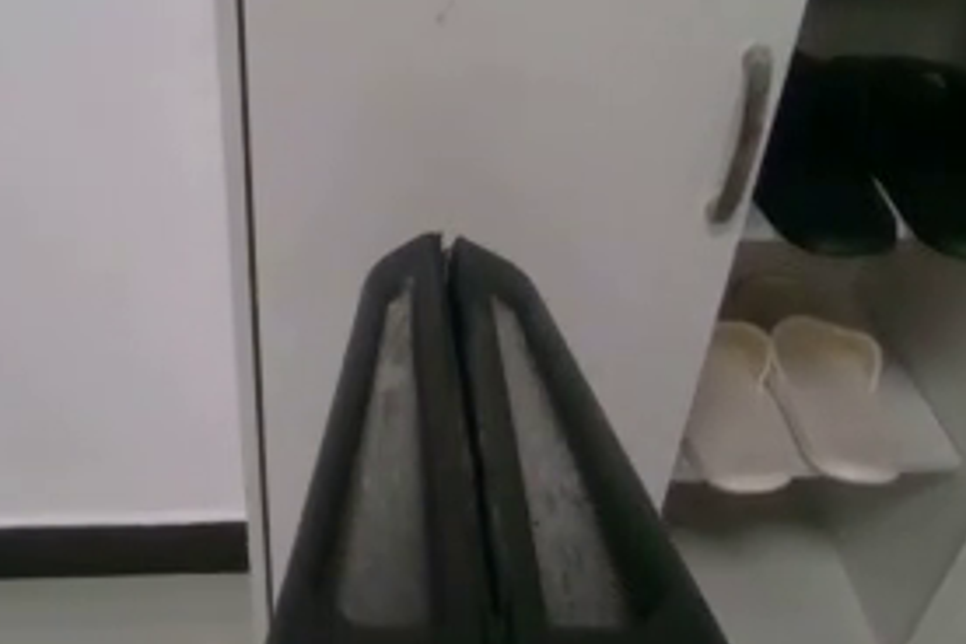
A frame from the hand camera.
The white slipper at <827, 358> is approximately eight centimetres in width.
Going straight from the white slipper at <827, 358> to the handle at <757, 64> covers forty-seven centimetres.
